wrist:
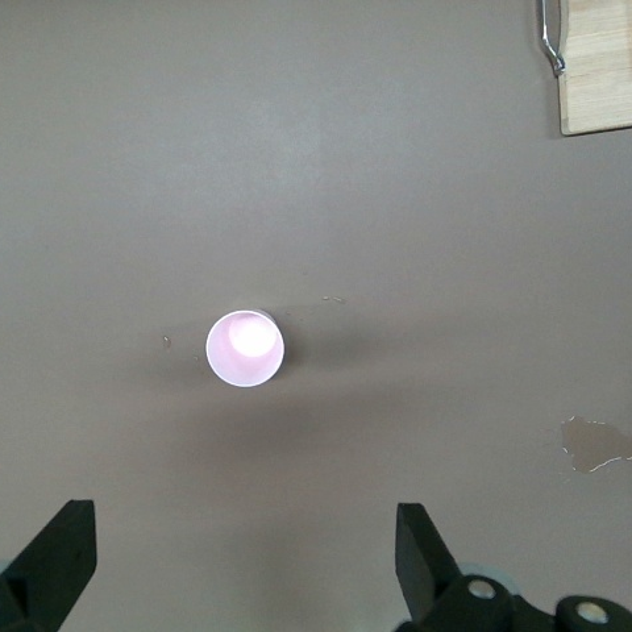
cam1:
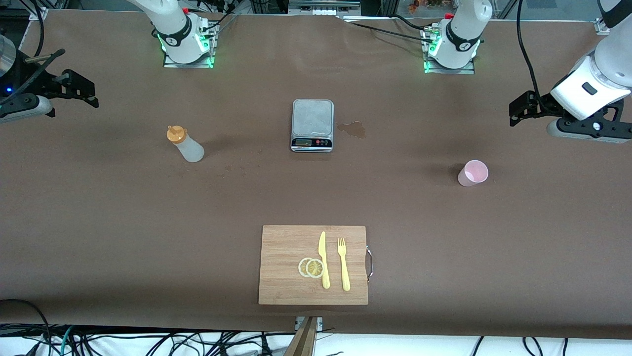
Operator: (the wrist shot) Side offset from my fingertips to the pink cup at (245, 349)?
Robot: left: 3 centimetres
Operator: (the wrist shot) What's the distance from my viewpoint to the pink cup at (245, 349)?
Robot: 57 centimetres
